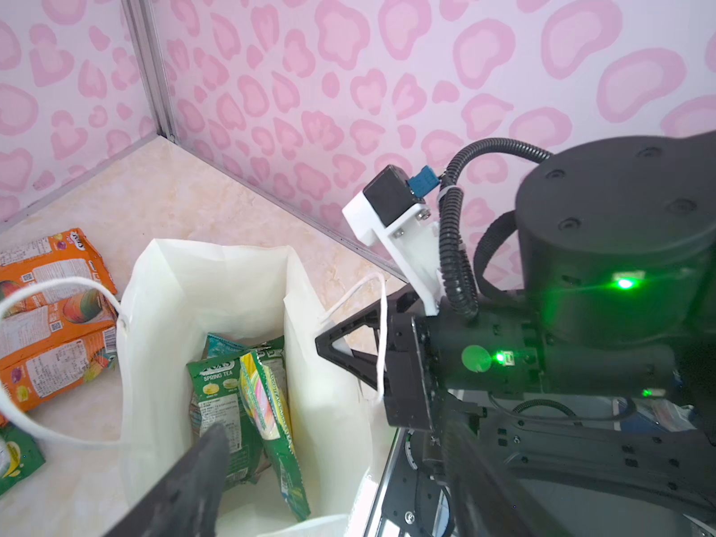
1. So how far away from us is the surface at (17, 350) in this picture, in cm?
34.9
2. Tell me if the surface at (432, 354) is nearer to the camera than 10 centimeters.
no
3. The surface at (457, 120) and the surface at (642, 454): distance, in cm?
42.0
